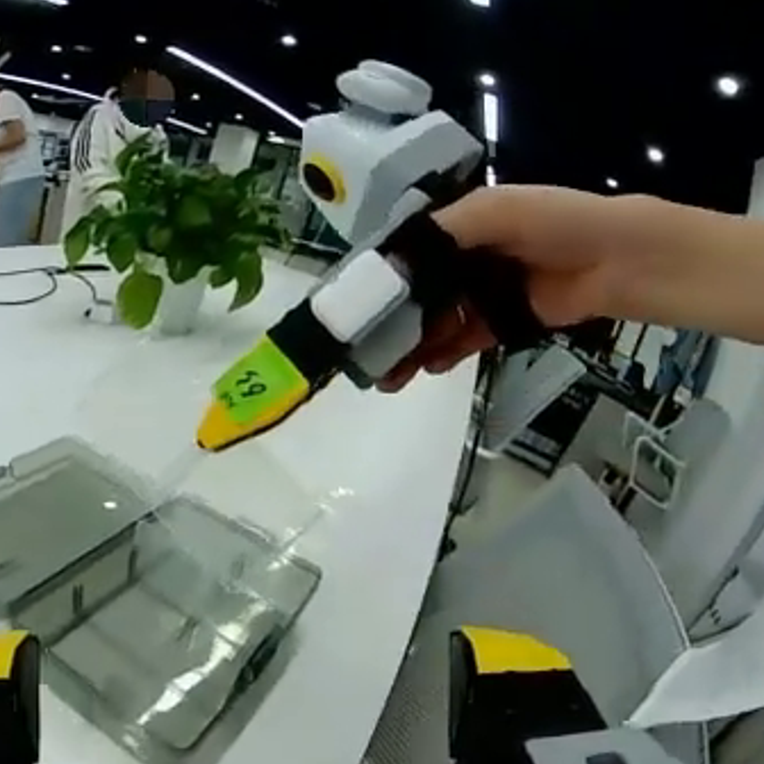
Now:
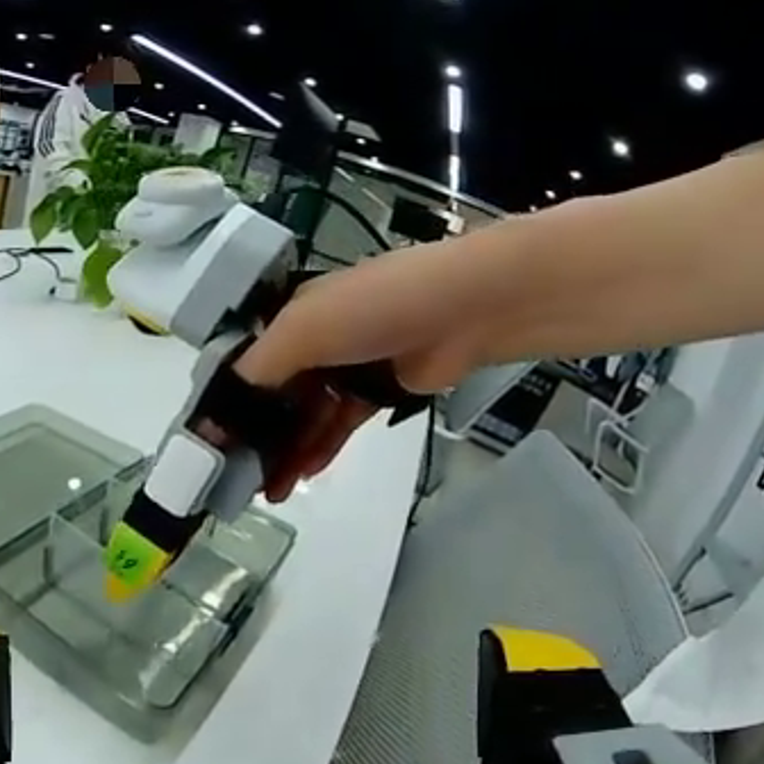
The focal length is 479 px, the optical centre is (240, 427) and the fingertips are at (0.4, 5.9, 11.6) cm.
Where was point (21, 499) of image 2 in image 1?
[52, 536]
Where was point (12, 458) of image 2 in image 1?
[44, 493]
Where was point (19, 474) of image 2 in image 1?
[50, 509]
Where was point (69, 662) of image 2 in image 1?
[95, 701]
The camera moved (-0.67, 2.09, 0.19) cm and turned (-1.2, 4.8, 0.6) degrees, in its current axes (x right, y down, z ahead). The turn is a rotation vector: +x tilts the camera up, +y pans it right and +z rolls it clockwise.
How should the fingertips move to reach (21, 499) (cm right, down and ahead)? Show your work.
Same point in image 1: (52, 536)
Lens distortion: too large to triangulate
Estimated depth ~ 27.5 cm
Right of the camera ~ -13.7 cm
Down from the camera ~ 4.5 cm
Offset = (right, down, depth) - fingertips = (-13.7, 4.5, 27.5) - (0.4, 5.9, 11.6) = (-14.1, -1.4, 15.9) cm
Is that point where the fingertips would close? no
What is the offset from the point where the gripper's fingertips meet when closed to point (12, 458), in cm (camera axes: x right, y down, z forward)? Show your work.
Same point in image 1: (44, 493)
Lens distortion: too large to triangulate
Estimated depth ~ 31.1 cm
Right of the camera ~ -16.1 cm
Down from the camera ~ 2.2 cm
Offset = (right, down, depth) - fingertips = (-16.1, 2.2, 31.1) - (0.4, 5.9, 11.6) = (-16.5, -3.7, 19.5) cm
Is that point where the fingertips would close? no
